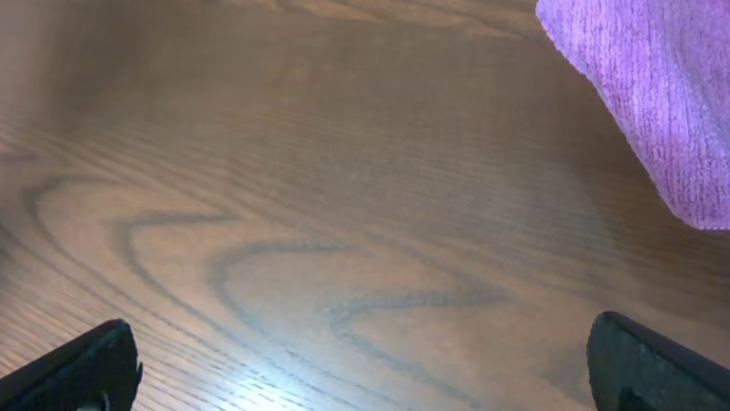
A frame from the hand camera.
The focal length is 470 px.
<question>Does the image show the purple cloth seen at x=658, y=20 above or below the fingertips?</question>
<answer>above</answer>
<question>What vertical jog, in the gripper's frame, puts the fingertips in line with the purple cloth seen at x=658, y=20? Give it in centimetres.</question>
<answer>4.7 up</answer>
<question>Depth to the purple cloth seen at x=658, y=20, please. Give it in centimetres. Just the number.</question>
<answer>24.9</answer>
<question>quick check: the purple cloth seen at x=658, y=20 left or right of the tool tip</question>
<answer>right</answer>
